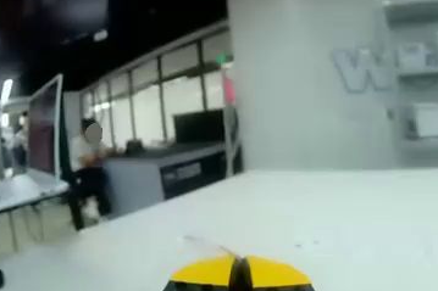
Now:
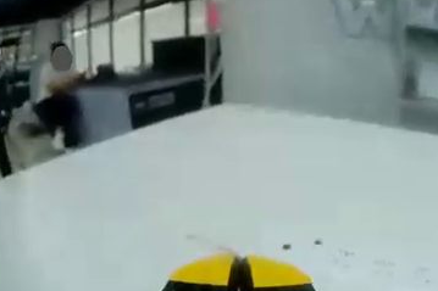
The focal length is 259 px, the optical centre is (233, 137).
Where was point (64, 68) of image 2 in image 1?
[95, 142]
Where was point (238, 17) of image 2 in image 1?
[250, 89]
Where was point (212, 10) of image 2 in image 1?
[227, 83]
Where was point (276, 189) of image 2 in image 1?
[292, 221]
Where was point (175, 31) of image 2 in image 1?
[193, 104]
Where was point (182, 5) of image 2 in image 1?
[198, 79]
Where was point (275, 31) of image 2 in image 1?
[284, 98]
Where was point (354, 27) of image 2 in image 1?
[354, 83]
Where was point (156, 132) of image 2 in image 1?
[201, 195]
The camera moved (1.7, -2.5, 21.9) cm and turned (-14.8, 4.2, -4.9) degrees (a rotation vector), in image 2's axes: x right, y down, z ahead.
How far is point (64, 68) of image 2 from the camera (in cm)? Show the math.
Match in image 1: (95, 142)
Lens distortion: too large to triangulate
Estimated depth ~ 208.6 cm
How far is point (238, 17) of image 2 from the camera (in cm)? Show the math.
Match in image 1: (250, 89)
Lens distortion: too large to triangulate
Estimated depth ~ 239.5 cm
